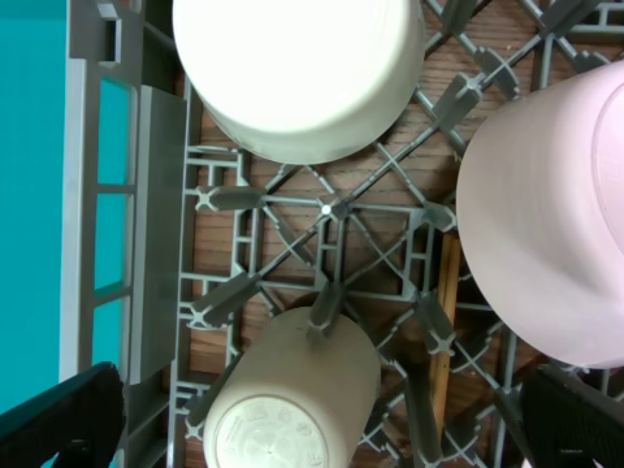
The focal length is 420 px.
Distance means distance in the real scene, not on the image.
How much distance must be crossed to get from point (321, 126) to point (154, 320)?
0.149 meters

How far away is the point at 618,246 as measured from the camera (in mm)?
122

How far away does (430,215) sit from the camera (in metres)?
0.215

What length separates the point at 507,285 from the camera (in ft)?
0.488

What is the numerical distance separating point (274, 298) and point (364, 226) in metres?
0.074

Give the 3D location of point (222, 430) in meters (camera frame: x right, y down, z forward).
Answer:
(-0.034, 0.076, 0.162)

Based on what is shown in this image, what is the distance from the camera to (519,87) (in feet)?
0.786

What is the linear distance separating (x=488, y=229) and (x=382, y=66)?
0.076 metres

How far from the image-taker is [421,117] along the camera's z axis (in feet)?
0.810

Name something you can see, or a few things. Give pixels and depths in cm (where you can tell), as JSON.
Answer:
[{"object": "upturned cup", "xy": [287, 410], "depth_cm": 15.7}, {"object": "chopstick", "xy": [450, 271], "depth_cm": 23.1}, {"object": "pink plate", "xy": [614, 222], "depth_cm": 12.4}, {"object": "bowl", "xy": [294, 65], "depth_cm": 16.9}, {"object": "rack", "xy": [105, 195]}]

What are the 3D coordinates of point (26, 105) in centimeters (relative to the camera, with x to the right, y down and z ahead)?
(-19.7, -8.8, 29.3)

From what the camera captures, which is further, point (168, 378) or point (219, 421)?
point (168, 378)

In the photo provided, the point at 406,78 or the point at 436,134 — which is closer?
the point at 406,78

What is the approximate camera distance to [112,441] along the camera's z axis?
0.092 meters

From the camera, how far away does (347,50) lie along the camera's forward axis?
0.544 feet

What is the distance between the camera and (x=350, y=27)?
0.539ft

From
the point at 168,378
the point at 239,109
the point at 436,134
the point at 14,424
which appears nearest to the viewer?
the point at 14,424

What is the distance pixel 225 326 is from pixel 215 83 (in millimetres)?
164
